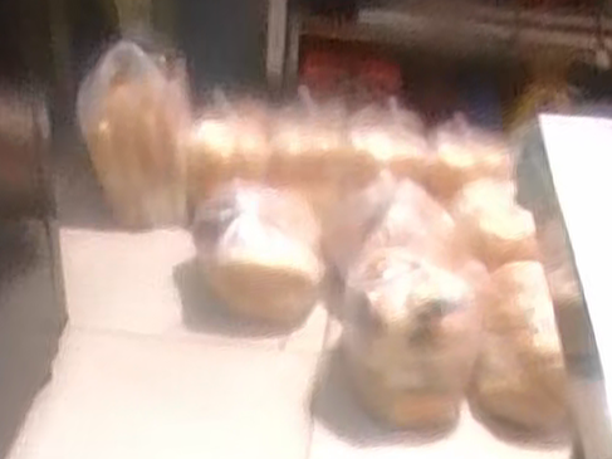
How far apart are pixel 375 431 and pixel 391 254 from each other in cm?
26.9

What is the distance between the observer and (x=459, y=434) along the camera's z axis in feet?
4.62

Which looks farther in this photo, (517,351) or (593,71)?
(593,71)

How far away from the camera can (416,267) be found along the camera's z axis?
1398 millimetres

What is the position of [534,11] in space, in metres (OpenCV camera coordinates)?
(0.401, -0.381, 1.666)

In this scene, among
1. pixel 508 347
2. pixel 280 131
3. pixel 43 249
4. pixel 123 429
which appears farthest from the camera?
pixel 280 131

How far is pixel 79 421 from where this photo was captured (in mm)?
1586

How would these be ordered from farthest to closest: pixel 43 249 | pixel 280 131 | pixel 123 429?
pixel 280 131
pixel 43 249
pixel 123 429

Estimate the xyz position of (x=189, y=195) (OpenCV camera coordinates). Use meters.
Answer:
(-0.232, -0.067, 1.889)

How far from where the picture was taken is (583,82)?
1718mm

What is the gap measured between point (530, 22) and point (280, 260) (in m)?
0.61

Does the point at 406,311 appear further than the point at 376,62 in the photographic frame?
No

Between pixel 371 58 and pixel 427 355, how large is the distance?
2.069ft

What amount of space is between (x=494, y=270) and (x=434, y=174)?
0.27m

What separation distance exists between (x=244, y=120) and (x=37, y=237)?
1.609 ft

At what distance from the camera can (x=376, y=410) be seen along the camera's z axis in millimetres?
1452

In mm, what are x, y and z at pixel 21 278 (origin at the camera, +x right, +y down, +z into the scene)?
(-515, 89, 1731)

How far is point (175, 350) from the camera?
1655 mm

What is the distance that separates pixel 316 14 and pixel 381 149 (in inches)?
15.09

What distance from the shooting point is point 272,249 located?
166.7cm

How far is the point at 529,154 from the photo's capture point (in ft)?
2.32

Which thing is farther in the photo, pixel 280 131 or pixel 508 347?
pixel 280 131

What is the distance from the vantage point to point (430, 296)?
137.7cm
